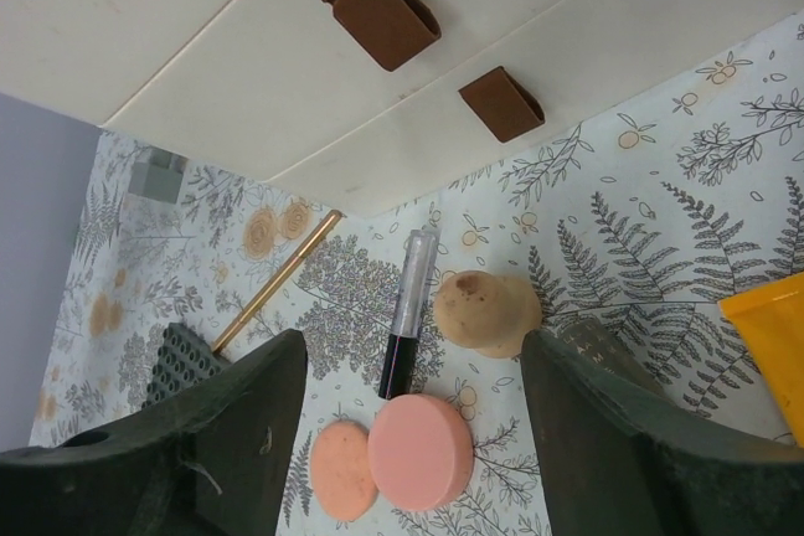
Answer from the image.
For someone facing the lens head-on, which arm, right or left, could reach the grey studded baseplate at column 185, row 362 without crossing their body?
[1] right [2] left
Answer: [1] right
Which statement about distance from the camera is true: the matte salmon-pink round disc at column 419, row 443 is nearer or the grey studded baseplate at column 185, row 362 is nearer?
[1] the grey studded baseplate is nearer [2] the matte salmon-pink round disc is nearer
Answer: [2] the matte salmon-pink round disc is nearer
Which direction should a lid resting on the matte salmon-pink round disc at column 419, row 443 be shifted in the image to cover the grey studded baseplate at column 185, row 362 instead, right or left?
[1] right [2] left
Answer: [2] left
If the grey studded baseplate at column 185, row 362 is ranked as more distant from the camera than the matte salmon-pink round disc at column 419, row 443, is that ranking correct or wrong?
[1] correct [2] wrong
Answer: [1] correct
